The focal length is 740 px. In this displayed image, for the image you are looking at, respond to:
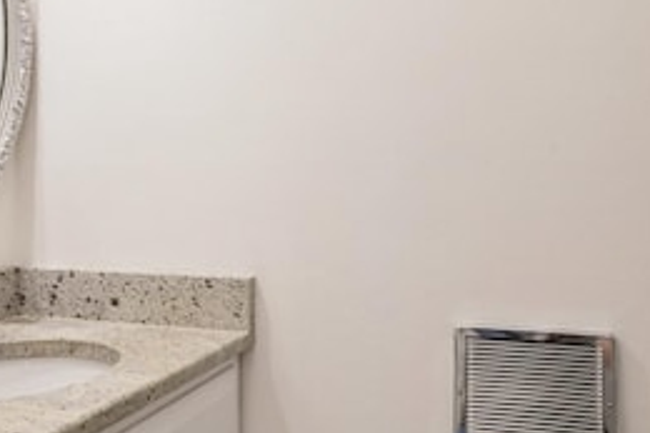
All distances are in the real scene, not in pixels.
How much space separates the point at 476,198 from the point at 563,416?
0.39 m

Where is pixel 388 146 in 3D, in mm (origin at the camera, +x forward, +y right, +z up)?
(1359, 111, 129)

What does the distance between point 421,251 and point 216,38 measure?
1.87 feet

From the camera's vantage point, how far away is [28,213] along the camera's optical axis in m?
1.56

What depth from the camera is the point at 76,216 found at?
153 cm

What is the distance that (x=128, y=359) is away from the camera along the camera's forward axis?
1.20m

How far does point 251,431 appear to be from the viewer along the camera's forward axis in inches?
57.1

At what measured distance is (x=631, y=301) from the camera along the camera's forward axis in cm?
128

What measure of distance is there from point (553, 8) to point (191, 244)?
794 millimetres

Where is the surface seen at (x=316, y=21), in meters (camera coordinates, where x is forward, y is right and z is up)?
(1.38, -0.02, 0.37)

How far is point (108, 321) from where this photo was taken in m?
1.50

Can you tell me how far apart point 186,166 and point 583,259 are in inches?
29.6

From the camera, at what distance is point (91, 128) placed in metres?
1.51

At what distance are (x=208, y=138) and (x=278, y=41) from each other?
23cm

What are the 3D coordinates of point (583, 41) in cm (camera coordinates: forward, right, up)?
(127, 43, 30)

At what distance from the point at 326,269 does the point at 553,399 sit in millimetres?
449

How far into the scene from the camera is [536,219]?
1306mm

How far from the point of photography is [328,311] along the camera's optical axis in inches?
55.4
